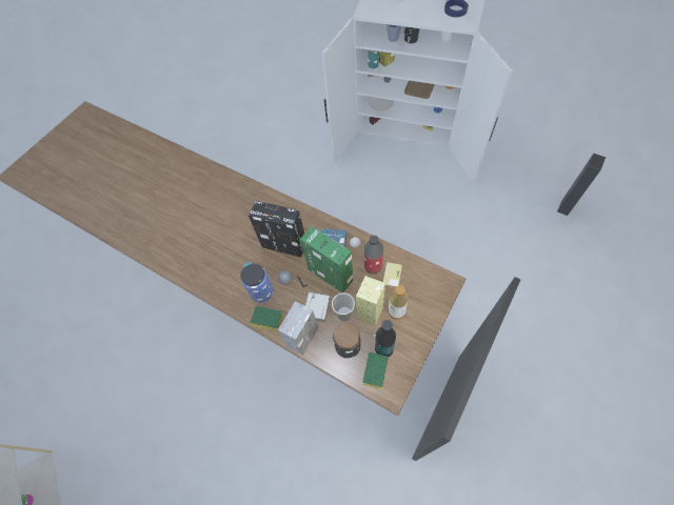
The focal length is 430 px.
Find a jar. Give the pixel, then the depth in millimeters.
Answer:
(347, 340), 1302 millimeters

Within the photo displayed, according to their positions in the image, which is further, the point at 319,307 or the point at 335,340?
the point at 319,307

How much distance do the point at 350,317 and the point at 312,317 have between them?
0.538 ft

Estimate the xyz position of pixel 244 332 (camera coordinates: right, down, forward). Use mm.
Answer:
(-488, 427, 2299)

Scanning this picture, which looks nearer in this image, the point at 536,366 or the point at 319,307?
the point at 319,307

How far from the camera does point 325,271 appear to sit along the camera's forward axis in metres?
1.440

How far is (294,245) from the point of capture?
150.7 cm

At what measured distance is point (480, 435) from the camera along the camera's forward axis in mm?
1994

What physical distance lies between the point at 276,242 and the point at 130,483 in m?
1.393

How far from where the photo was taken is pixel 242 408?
2.114 metres

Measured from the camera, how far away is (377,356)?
1.352 m

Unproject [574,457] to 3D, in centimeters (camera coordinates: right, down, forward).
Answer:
(105.5, 91.0, 192.8)

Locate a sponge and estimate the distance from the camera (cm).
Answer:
(375, 370), 133.1 cm

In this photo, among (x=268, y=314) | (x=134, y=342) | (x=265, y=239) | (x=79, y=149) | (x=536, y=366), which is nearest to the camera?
(x=268, y=314)

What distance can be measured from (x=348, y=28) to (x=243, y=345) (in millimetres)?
1718

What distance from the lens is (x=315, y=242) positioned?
1351 millimetres

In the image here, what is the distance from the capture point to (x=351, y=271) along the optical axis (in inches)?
56.84

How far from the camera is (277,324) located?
1419 mm

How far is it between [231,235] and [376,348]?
0.702 meters

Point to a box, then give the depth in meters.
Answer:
[277, 227], 1.429 meters
